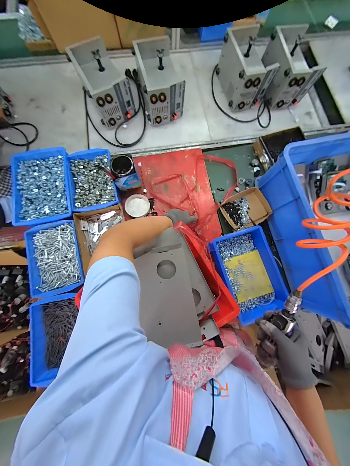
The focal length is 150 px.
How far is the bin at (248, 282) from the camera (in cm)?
55.4
